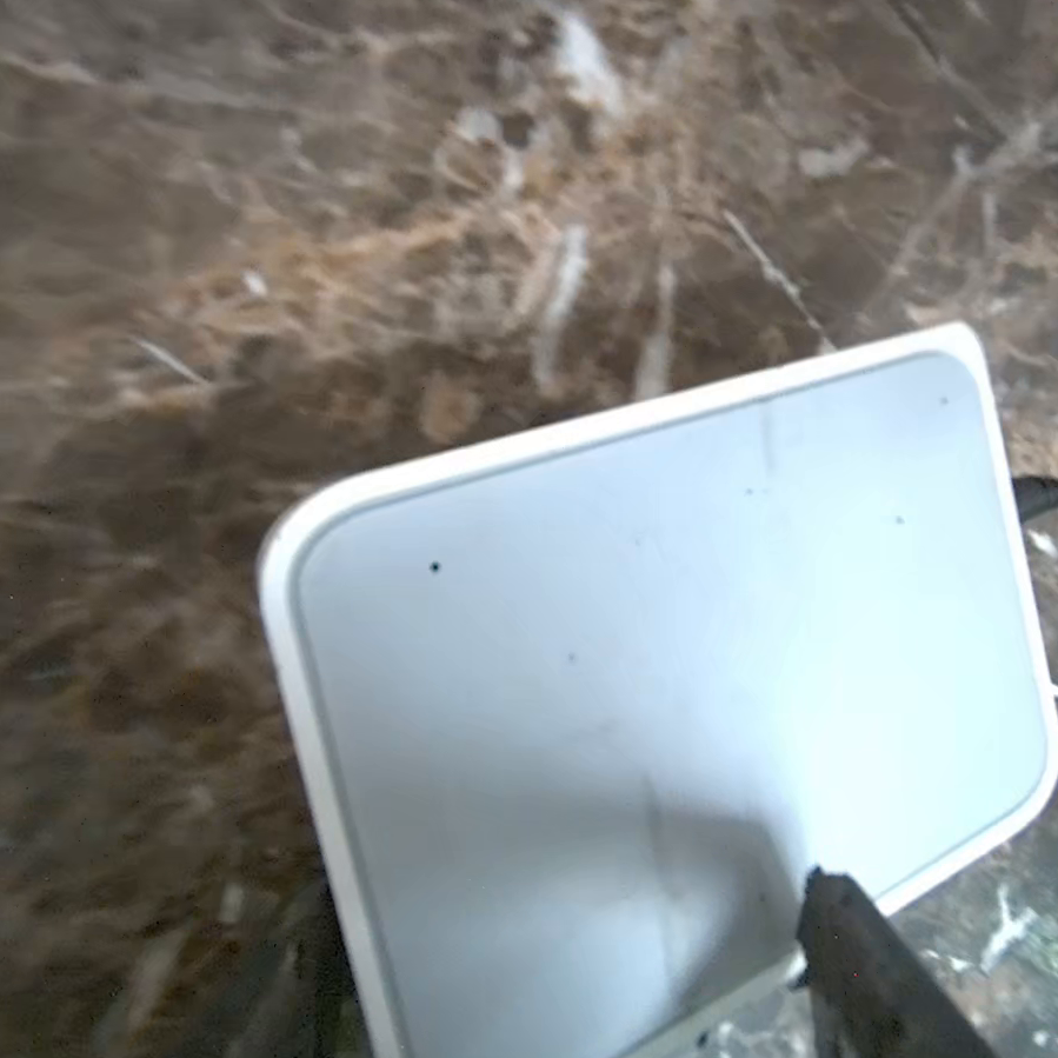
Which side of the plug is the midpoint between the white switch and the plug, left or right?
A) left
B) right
A)
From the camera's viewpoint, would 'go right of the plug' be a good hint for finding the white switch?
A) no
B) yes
A)
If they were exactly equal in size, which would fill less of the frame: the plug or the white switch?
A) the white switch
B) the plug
B)
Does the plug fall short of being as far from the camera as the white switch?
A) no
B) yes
A)
